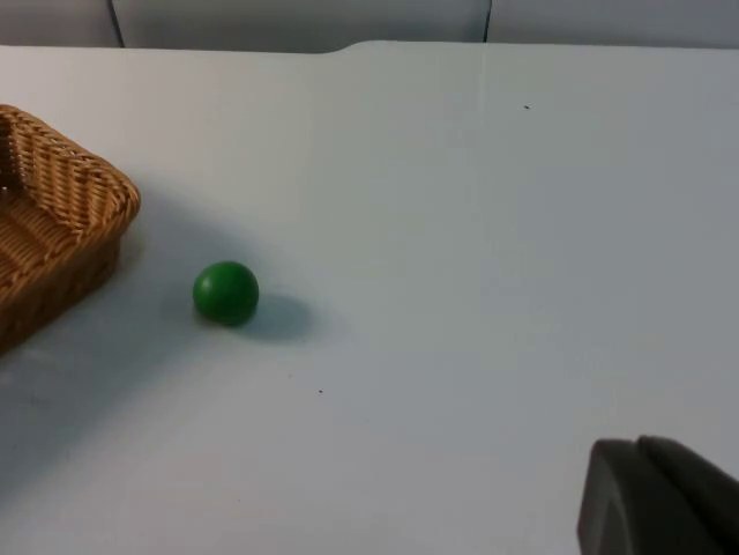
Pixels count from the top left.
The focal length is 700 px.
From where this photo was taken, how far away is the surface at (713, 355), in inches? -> 19.0
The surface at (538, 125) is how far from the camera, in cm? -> 66.1
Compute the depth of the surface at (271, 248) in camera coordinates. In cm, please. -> 55.1
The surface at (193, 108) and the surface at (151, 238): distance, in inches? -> 7.2
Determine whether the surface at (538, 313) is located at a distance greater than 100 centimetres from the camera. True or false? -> false
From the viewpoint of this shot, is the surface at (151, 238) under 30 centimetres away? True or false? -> false
